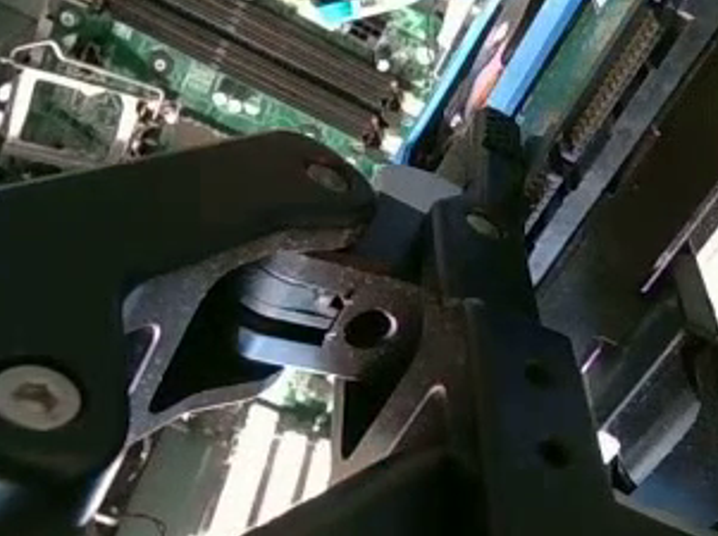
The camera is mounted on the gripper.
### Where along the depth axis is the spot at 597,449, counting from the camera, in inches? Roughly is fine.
I'd estimate 3 inches.

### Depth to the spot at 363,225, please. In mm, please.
Roughly 114 millimetres from the viewpoint.

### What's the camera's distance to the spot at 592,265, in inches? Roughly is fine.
5 inches.

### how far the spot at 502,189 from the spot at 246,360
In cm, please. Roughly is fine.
I'd say 4 centimetres.

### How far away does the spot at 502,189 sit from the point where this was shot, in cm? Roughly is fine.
13 centimetres or so.

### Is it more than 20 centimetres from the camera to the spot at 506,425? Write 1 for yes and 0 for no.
0

